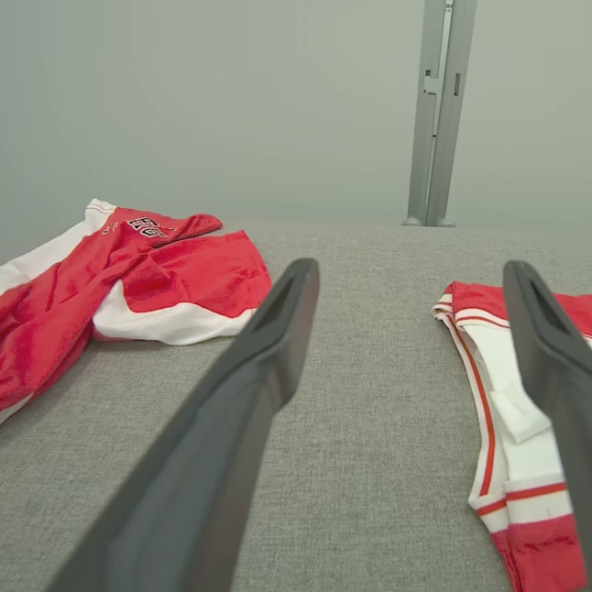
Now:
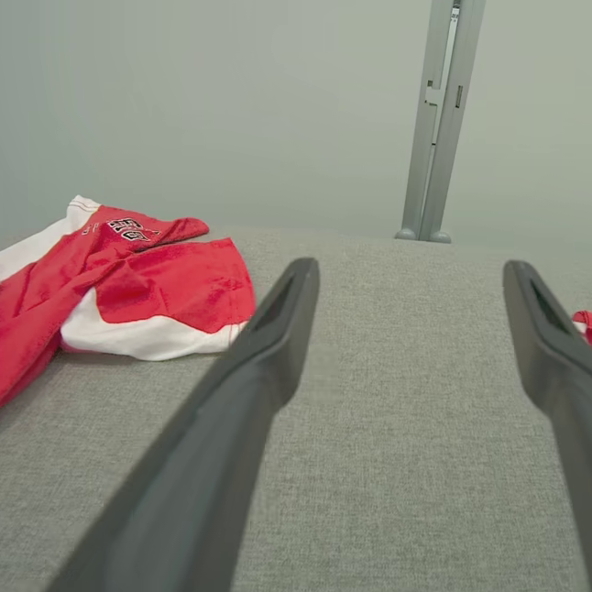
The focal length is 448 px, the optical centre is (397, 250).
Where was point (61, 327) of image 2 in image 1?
[93, 317]
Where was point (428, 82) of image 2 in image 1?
[426, 71]
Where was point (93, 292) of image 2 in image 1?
[119, 284]
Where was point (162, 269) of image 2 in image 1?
[182, 262]
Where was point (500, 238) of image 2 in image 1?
[504, 218]
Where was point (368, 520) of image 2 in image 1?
[392, 477]
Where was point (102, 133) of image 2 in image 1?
[111, 139]
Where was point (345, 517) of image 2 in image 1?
[370, 475]
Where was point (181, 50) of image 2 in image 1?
[184, 54]
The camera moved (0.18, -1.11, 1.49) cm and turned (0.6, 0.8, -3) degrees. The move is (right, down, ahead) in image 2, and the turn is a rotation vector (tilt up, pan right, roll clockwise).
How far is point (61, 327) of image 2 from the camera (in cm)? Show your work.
Same point in image 1: (93, 317)
Lens distortion: too large to triangulate
Depth ≈ 26.8 cm
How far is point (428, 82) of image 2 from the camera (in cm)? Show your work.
Same point in image 1: (426, 71)
Lens distortion: small
With the camera's turn undone = (426, 71) rotated by (-0.6, -0.8, 3) degrees = (429, 78)
Disparity in y = 78 - 82 = -4 px, too small to triangulate
Depth ≈ 71.7 cm
